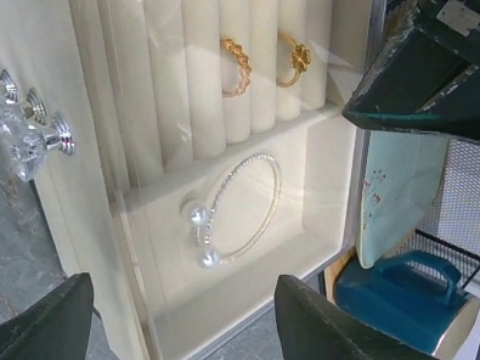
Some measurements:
You're trying to reach the beige tray box near [22, 32]. Move left or right? Format: JSON Answer: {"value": "left"}
Determine the axial distance between the fingertips and the beige tray box near [22, 32]. Give it in centimeters. Format: JSON Answer: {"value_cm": 6.7}
How far off is the blue mug near [405, 293] from the hand's fingertips (centimeters)? Format: JSON Answer: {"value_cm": 33.9}
